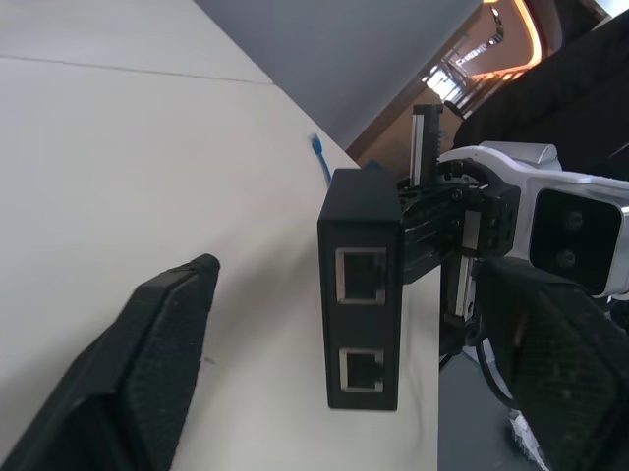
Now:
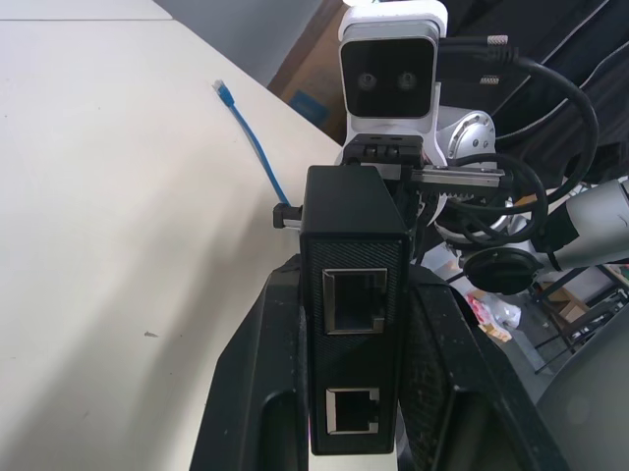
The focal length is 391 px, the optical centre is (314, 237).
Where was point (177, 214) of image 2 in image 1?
[251, 250]
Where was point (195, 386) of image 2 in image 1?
[242, 420]
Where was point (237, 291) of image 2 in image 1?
[295, 335]
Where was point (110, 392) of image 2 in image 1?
hidden
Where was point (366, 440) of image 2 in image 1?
on the gripper
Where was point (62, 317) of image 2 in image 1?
hidden
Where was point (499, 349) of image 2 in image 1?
on the gripper
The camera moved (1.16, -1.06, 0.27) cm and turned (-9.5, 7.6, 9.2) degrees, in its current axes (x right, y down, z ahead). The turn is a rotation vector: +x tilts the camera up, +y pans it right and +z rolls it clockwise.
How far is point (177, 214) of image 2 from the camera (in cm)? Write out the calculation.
Same point in image 1: (251, 250)
Lens distortion: small
Corrected for the turn = (251, 250) rotated by (9.5, -7.6, -9.2) degrees = (194, 199)
Shift in x = 194 - 177 = 17 px
Pixels from centre = 194 - 314 = -120 px
Depth = (focal length * move right - pixels from centre * move ahead) / shift = (391 * 1.16 - (-120) * 0.27) / 17 = (453.56 - (-32.4)) / 17 = 485.96 / 17 = 28.6 cm
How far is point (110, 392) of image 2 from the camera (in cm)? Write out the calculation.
Same point in image 1: hidden, so can't triangulate
Estimated depth ~ 17.0 cm
